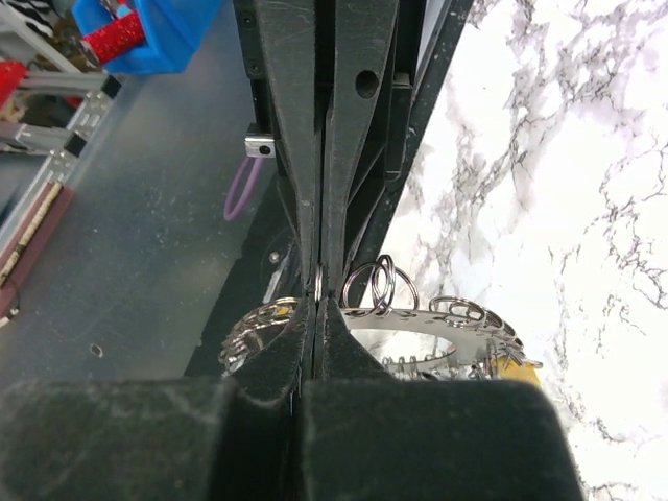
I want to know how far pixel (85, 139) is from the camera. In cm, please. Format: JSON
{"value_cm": 65.4}
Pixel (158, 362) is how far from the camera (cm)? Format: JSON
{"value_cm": 43.6}
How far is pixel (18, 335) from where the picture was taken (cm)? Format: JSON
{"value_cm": 53.1}
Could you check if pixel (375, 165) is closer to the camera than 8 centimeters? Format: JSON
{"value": false}
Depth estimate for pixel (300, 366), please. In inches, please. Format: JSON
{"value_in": 3.5}
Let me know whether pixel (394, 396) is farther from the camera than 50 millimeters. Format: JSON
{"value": false}
